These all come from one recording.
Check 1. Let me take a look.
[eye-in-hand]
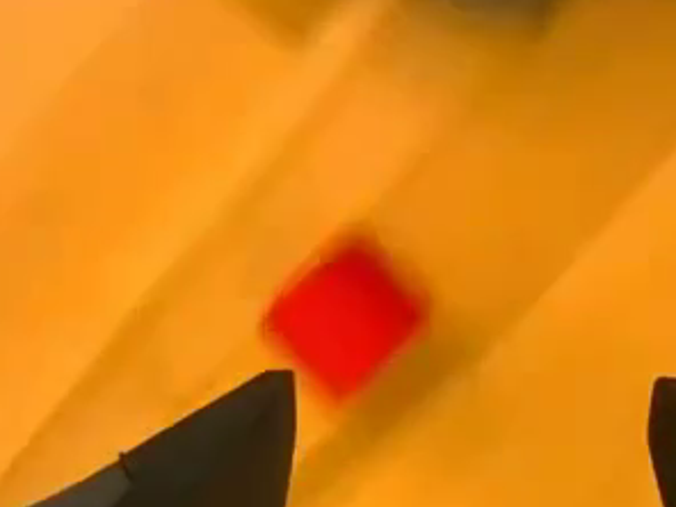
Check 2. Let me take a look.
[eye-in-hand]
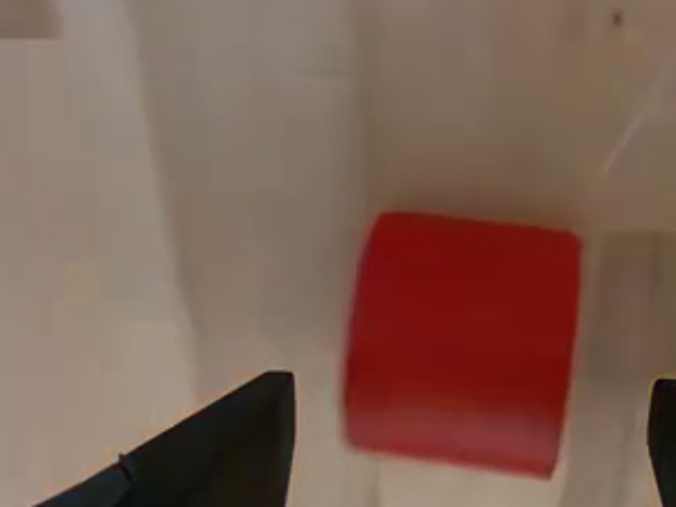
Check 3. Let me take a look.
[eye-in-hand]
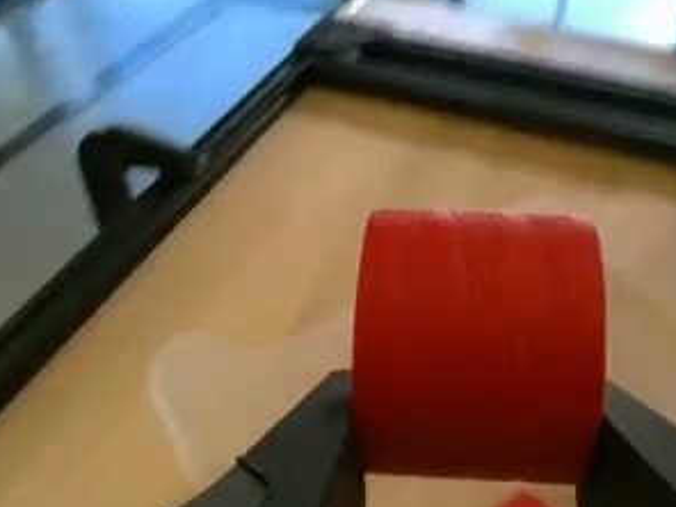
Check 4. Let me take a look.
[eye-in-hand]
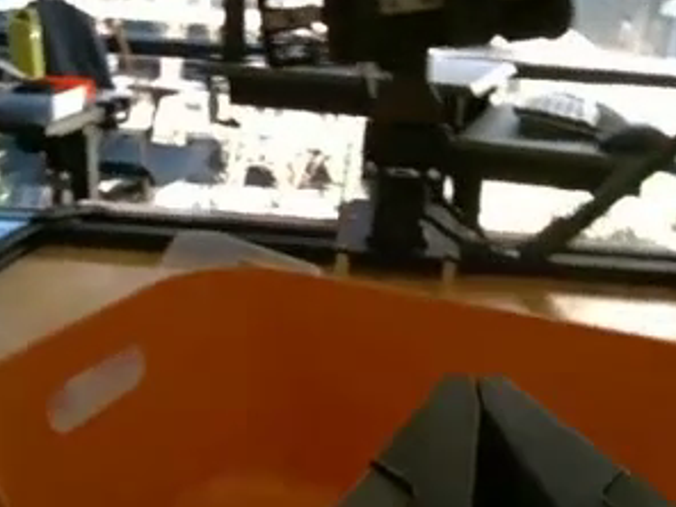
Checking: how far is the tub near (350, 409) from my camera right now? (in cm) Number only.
38

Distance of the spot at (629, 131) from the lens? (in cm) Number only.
116

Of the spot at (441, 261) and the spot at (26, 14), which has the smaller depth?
spot at (441, 261)

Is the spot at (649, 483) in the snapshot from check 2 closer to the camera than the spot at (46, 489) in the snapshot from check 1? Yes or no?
yes

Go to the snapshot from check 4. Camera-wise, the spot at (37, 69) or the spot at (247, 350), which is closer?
spot at (247, 350)

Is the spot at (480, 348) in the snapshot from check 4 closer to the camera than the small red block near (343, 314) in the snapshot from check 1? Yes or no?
no

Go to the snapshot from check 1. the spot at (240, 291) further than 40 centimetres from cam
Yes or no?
no

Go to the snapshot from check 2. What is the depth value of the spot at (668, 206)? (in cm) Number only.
11

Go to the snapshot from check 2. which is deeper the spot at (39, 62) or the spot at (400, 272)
spot at (39, 62)

